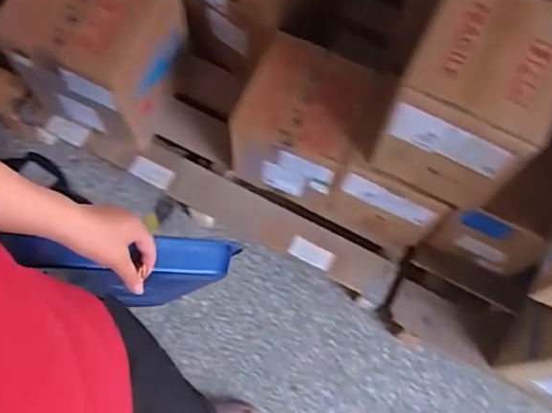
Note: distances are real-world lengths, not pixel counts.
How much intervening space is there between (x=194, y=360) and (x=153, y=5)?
0.693 m

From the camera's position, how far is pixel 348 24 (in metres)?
1.370

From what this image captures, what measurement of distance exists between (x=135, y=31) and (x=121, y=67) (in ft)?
0.215

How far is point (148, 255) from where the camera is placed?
0.634 m

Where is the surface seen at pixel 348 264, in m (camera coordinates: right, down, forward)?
(0.148, 0.124, 1.171)

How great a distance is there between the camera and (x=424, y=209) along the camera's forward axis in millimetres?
1036

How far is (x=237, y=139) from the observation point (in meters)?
1.119

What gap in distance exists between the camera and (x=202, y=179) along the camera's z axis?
124.9 cm

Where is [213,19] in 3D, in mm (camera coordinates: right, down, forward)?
(-121, -358, 1178)

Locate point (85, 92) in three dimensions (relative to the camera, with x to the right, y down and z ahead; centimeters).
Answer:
(-33.3, -19.4, 104.1)

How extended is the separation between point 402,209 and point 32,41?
0.694m

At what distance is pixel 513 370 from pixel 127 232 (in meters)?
0.801

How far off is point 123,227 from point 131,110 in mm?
494

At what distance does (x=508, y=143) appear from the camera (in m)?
0.779

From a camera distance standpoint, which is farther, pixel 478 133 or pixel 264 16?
pixel 264 16

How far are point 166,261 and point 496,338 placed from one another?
0.804m

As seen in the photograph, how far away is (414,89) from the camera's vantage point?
32.02 inches

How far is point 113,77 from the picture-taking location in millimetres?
1000

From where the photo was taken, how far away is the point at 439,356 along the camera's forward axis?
1242 millimetres
